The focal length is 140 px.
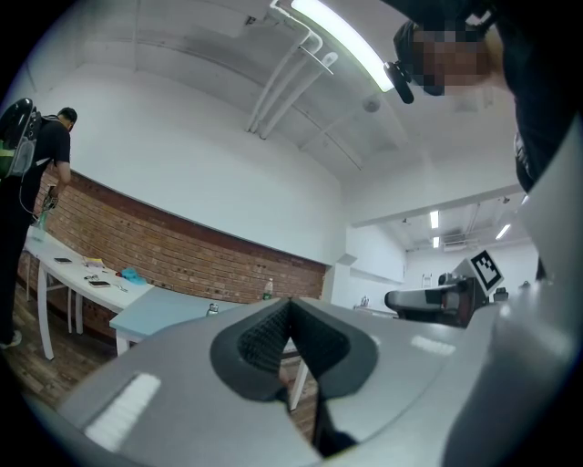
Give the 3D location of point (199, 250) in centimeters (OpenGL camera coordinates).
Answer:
(-83.6, -15.0, -112.2)

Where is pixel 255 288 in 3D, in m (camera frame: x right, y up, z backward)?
(-0.370, -0.584, -1.386)

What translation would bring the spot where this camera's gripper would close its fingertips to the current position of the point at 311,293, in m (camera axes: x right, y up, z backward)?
(0.298, -0.779, -1.718)

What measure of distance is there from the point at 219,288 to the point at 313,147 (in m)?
2.230

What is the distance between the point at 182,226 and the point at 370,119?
8.560ft

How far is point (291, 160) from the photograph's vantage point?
1.775m

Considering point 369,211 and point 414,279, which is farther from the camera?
point 414,279

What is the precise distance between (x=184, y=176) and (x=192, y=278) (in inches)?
36.32

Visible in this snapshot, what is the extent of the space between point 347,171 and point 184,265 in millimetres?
2684

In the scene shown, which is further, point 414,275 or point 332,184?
point 414,275

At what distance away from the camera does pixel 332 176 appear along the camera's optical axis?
7.564ft

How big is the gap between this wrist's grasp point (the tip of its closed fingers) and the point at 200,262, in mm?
1318

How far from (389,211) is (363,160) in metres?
1.142

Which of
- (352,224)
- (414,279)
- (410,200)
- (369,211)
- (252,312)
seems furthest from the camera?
(414,279)

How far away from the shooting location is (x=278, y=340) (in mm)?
89

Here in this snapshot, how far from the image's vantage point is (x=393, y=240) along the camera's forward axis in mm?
3999

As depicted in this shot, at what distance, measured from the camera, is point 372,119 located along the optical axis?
4.633 feet

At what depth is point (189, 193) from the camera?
102.4cm

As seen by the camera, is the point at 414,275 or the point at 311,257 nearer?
the point at 311,257

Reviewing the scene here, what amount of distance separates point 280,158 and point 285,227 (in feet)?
3.060

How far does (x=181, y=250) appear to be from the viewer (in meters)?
1.033

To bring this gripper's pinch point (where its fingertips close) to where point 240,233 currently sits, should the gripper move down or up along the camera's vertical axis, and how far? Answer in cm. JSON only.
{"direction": "up", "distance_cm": 6.3}

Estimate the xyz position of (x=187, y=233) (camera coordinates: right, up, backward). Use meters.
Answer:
(-0.936, 0.010, -1.079)

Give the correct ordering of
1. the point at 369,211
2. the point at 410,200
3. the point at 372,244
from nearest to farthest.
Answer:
the point at 410,200, the point at 369,211, the point at 372,244

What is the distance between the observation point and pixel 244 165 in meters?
1.362

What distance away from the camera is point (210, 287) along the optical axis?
1.132 metres

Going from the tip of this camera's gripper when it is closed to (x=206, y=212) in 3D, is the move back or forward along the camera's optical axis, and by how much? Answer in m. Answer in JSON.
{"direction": "forward", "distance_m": 0.985}
